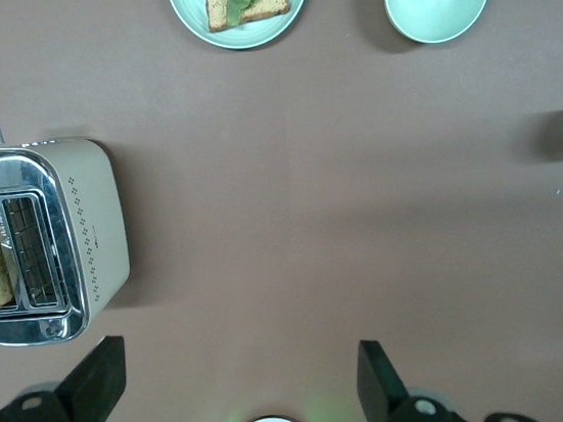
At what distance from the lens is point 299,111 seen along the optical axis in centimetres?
60.3

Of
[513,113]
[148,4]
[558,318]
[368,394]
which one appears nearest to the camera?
[368,394]

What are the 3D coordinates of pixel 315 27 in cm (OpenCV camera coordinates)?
(4.8, -26.7, 57.5)

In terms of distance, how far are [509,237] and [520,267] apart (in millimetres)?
59

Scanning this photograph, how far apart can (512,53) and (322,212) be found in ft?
1.19

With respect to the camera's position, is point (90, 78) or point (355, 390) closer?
point (90, 78)

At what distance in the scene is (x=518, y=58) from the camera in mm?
593

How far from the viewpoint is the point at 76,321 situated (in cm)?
49.0

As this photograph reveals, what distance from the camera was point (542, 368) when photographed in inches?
28.37

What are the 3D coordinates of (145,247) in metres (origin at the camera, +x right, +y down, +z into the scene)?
(-0.226, 0.061, 0.649)

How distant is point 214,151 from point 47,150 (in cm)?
23.2

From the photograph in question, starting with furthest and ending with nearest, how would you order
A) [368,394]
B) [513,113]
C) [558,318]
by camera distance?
[558,318], [513,113], [368,394]

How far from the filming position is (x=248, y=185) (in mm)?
628

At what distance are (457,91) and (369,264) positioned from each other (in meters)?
0.30

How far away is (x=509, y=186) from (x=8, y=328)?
750 millimetres

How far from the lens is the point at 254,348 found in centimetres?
69.9

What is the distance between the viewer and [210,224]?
2.107 feet

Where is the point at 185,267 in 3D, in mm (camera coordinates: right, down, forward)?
(-162, 94, 659)

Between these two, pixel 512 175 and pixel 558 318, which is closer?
pixel 512 175

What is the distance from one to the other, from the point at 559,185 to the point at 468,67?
24.2 cm

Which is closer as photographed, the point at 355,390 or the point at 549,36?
the point at 549,36

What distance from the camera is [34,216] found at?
48.0 cm

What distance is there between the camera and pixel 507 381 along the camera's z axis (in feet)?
2.38
